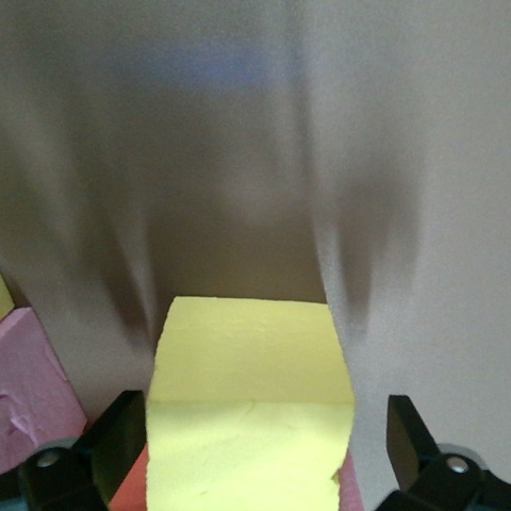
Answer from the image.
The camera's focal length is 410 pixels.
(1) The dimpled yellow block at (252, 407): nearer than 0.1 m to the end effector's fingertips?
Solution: yes
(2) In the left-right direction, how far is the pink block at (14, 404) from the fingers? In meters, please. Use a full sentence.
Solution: Seen from the wrist camera, the pink block at (14, 404) is offset from the fingertips by 0.089 m to the left.
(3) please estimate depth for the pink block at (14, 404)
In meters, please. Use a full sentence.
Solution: The pink block at (14, 404) has a depth from the camera of 0.146 m.
